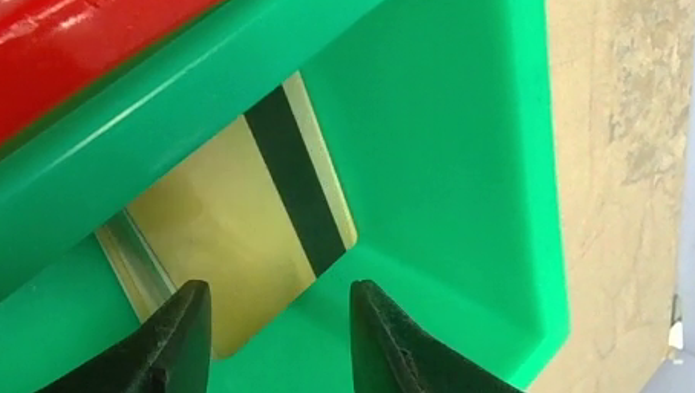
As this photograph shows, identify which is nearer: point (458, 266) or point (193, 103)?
point (193, 103)

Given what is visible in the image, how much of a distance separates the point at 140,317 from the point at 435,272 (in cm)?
7.7

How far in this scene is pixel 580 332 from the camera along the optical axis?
1.279ft

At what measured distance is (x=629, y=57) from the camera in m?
0.322

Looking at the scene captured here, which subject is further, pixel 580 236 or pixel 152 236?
pixel 580 236

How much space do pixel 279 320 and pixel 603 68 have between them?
0.663 ft

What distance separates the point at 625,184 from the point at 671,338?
225 mm

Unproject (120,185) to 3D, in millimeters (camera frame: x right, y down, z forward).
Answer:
(-26, -1, 73)

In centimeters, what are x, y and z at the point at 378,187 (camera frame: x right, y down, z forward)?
(0.7, -0.2, 17.1)

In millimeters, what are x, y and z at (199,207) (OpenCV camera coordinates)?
(-37, 3, 162)

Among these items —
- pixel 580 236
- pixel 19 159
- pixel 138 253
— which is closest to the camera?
pixel 19 159

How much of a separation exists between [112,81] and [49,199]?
0.014 metres

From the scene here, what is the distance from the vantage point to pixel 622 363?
1.507 ft

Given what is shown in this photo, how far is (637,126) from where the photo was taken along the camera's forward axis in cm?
35.2

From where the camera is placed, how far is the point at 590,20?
0.942 ft

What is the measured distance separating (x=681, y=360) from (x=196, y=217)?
507 mm

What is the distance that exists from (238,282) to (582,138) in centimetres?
20.0

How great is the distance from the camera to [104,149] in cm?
7.0

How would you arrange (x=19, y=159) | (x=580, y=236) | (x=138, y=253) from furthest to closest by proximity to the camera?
(x=580, y=236), (x=138, y=253), (x=19, y=159)

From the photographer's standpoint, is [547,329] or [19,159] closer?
[19,159]

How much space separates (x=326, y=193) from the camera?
0.601 feet

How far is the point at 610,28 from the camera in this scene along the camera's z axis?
301 mm

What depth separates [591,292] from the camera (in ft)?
1.258
